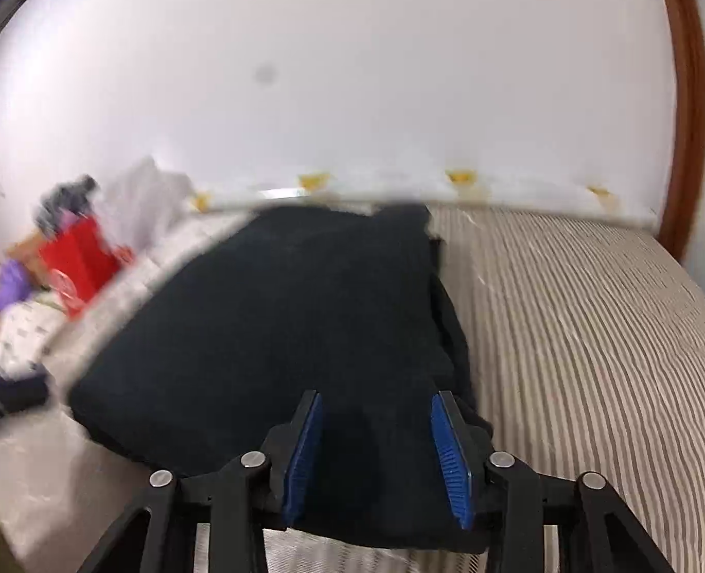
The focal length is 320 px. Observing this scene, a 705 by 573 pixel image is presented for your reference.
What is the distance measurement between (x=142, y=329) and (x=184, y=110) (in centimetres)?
54.6

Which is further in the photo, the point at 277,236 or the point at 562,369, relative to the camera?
the point at 277,236

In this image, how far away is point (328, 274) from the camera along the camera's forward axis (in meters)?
0.229

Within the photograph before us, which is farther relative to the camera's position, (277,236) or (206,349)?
(277,236)

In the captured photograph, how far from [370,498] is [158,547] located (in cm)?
8.8

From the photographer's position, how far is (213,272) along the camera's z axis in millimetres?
266

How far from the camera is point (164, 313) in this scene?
0.226 metres

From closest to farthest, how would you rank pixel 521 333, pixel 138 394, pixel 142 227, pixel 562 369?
pixel 138 394 < pixel 562 369 < pixel 521 333 < pixel 142 227

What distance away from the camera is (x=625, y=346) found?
0.199 metres

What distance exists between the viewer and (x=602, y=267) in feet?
0.992

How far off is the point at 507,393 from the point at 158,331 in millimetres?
256

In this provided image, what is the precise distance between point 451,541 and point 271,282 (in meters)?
0.201

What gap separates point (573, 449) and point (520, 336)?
4.20 inches

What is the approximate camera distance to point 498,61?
1.192ft

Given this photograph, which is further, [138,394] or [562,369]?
[562,369]

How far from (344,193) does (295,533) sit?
0.465 meters

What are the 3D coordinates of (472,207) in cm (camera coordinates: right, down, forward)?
(18.2, -12.6, 45.6)

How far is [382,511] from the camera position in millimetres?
99

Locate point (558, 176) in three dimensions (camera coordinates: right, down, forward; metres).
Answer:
(0.338, -0.197, 0.429)

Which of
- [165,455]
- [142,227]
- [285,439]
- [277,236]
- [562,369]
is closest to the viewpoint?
[285,439]

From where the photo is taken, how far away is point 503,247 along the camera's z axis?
1.159ft

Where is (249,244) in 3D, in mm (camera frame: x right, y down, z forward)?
(-104, -44, 309)

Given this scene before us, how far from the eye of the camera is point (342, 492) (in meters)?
0.108
